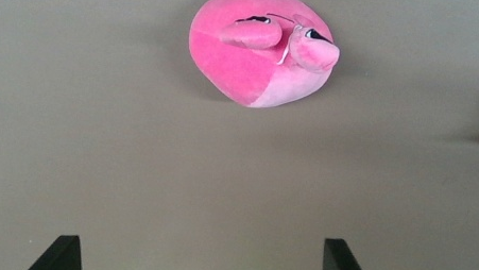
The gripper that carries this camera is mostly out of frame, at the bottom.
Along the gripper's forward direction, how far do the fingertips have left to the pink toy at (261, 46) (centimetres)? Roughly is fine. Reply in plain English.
In the pointing direction, the distance still to close between the jaws and the pink toy at (261, 46) is 26 cm.

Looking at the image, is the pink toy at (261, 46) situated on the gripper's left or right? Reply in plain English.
The side of the gripper that the pink toy at (261, 46) is on is the right.

